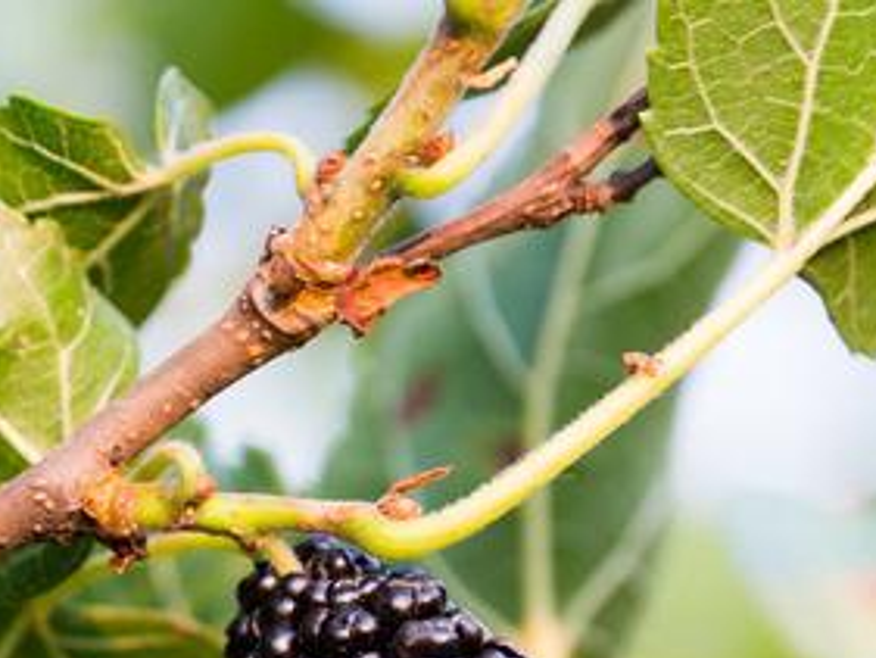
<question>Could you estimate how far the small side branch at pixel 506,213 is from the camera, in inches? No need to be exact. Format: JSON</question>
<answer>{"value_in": 8}</answer>
